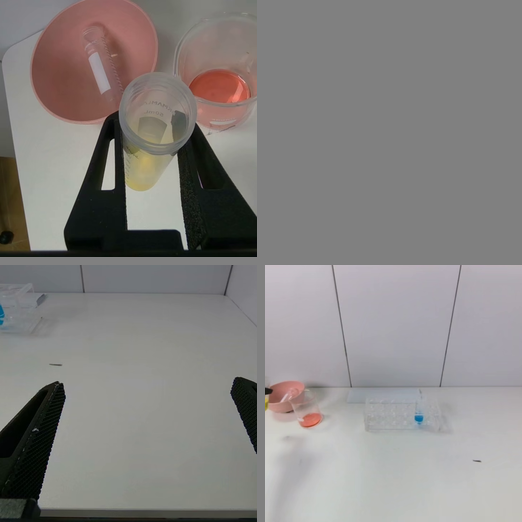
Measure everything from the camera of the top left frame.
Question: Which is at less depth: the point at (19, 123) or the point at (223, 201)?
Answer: The point at (223, 201)

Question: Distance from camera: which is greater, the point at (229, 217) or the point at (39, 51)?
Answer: The point at (39, 51)

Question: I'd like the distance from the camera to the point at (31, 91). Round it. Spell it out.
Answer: Thirty-six centimetres

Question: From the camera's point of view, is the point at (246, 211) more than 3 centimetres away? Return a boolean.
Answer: True

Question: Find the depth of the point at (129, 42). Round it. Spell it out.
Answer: Thirty centimetres

